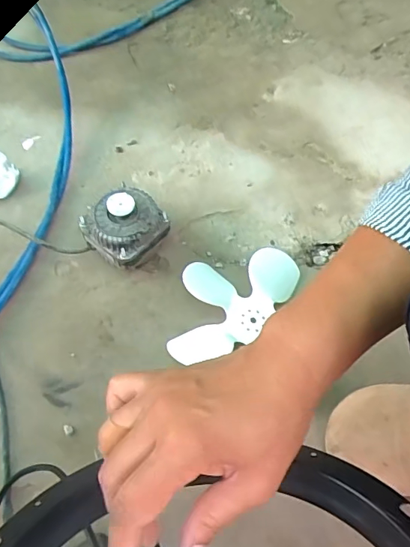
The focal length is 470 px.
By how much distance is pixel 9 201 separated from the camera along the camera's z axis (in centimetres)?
60.0

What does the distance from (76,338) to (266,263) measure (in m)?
0.231

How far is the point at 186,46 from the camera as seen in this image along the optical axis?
2.456 ft

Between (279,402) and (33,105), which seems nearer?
(279,402)

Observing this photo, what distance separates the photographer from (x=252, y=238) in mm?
591

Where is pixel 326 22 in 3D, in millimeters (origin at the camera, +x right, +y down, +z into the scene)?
(203, -418, 781)

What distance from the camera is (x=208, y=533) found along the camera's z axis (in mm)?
257

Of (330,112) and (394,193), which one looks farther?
(330,112)

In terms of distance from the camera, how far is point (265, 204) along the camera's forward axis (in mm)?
603

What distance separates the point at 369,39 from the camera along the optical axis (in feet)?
2.530

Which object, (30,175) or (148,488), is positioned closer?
(148,488)

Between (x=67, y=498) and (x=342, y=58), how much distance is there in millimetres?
706

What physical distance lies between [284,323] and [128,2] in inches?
28.64

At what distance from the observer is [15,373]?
0.490m

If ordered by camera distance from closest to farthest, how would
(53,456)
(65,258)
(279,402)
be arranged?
(279,402) < (53,456) < (65,258)

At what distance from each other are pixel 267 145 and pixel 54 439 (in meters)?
0.455

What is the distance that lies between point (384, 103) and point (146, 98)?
13.70 inches

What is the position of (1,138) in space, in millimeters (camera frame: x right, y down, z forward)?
(-287, -191, 654)

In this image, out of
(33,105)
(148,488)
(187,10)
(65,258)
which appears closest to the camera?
(148,488)

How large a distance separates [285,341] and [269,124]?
1.501ft

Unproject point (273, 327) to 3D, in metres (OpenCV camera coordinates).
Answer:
(0.042, 0.033, 0.290)

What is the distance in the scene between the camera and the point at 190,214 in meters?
0.599

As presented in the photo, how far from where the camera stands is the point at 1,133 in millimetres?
661
